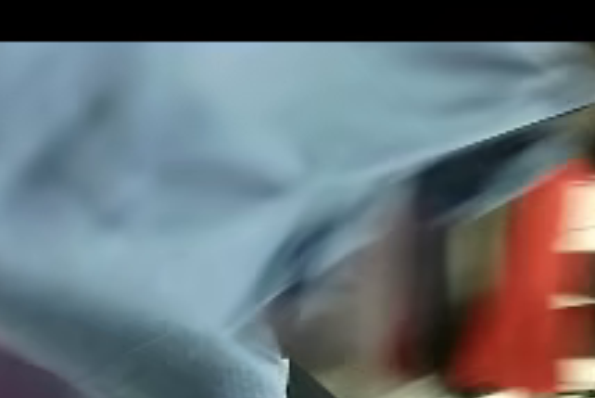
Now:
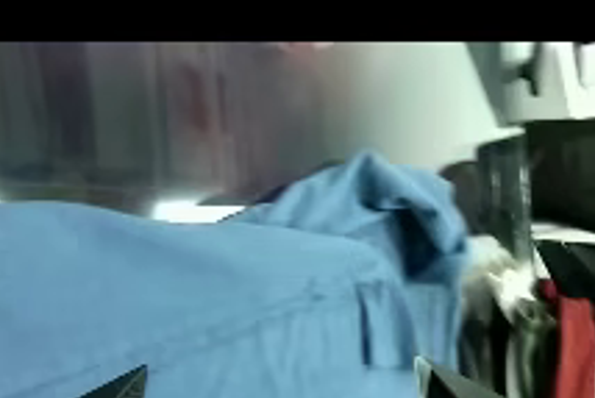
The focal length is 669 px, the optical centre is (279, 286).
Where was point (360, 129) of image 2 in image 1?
out of view
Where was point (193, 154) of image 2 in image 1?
out of view
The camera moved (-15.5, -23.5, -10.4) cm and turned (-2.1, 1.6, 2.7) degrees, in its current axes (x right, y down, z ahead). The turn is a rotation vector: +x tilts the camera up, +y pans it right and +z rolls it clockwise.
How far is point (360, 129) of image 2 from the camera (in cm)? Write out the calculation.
Match in image 1: out of view, so can't triangulate
Depth by eye ≈ 58.2 cm
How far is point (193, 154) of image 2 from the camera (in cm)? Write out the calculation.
Match in image 1: out of view, so can't triangulate
Depth by eye ≈ 38.6 cm
